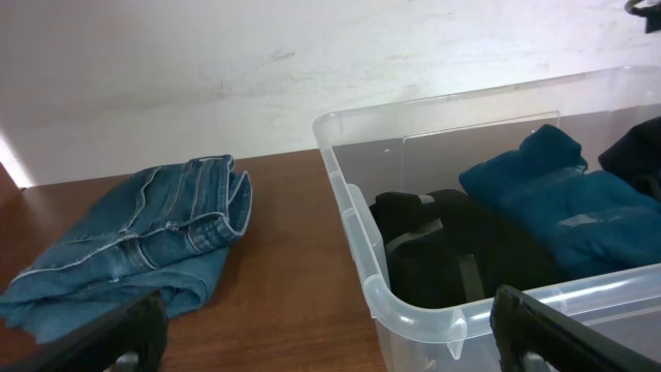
### Which half of the photo could be discarded by mistake without losing the part of the black garment @ (480, 241), left or right?
left

### If I flick the blue garment @ (155, 234) sideways toward whichever left-or-right border of the image is closest, does it go right or left?
left

### Suppose a robot drags the black garment @ (480, 241) a little to the left. Relative to the image, is that away from the centre or toward the centre?
toward the centre

### If this photo were rotated a quarter turn anticlockwise, which part would the dark garment @ (632, 158) end up in, top or bottom?
top

